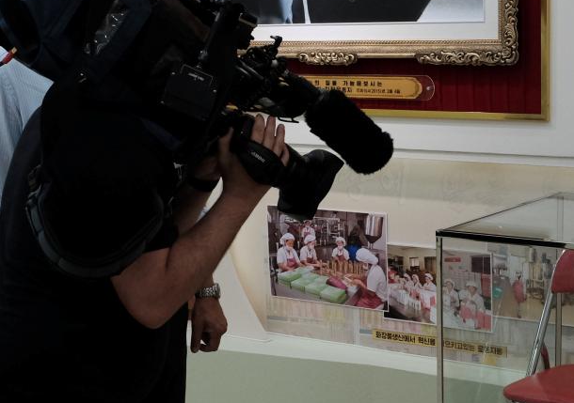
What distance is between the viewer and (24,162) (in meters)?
2.14

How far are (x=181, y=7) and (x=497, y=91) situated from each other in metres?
2.30

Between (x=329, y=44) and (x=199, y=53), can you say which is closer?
(x=199, y=53)

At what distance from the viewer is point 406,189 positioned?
4.40m

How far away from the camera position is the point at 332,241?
4589 millimetres

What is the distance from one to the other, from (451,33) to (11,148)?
1.72m

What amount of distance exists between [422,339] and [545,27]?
1.26 metres

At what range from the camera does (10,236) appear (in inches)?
84.4

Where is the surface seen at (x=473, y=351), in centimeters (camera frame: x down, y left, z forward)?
(41, -51, 311)

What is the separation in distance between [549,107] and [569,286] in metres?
1.17

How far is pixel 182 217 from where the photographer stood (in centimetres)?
233

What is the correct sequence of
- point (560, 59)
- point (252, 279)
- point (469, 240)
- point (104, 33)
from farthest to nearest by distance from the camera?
point (252, 279), point (560, 59), point (469, 240), point (104, 33)

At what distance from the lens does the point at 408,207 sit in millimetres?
4398

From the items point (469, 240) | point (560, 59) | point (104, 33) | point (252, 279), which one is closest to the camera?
point (104, 33)

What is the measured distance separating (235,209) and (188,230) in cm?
9

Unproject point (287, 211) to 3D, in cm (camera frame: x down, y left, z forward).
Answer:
(2, 0, 222)

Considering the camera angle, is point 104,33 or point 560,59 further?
point 560,59

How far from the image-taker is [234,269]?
15.6ft

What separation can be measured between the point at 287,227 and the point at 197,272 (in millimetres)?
2626

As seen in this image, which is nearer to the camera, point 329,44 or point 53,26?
point 53,26

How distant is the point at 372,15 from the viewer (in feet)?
14.1

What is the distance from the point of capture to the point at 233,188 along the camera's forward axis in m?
2.14

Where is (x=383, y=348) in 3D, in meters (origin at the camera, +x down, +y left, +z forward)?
(0.58, -0.38, 4.50)
